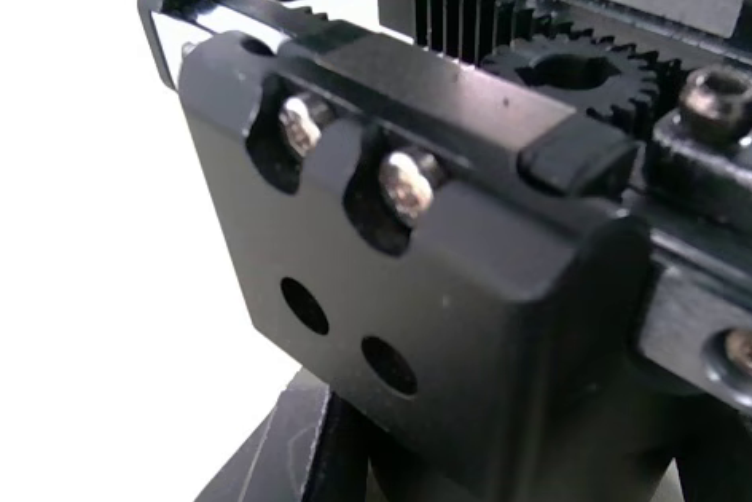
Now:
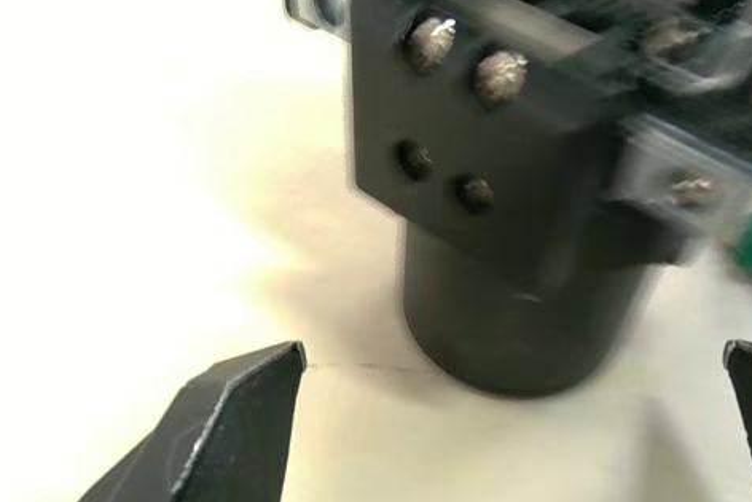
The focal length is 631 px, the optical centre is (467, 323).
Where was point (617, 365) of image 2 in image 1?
out of view
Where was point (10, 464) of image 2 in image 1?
out of view
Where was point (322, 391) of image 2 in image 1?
out of view
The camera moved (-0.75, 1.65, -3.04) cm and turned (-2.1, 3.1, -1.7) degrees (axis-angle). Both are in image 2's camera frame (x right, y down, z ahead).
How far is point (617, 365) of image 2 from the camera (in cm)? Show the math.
In image 1: out of view, so can't triangulate
Depth ≈ 12.5 cm
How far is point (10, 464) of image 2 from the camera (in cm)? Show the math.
In image 1: out of view, so can't triangulate
Depth ≈ 10.0 cm
